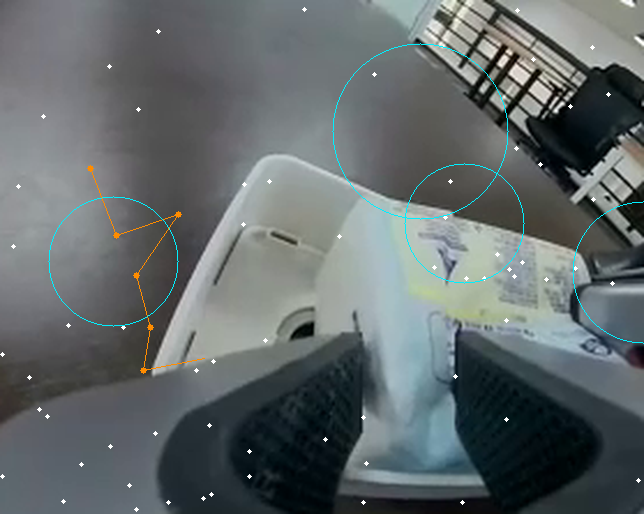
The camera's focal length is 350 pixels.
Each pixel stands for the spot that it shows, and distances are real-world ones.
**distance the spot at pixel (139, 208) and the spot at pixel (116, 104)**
9.7 cm

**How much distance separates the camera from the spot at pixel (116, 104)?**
22.6 cm

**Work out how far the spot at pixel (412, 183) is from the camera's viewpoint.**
31.8 cm

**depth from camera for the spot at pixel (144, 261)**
17.7 cm

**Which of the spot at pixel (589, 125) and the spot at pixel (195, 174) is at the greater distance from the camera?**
the spot at pixel (589, 125)

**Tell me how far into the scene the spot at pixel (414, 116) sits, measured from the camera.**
41.9 cm

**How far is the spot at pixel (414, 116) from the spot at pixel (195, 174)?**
31.0 cm

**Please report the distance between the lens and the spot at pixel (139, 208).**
19.2 cm

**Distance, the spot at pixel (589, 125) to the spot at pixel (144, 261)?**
280.1 cm

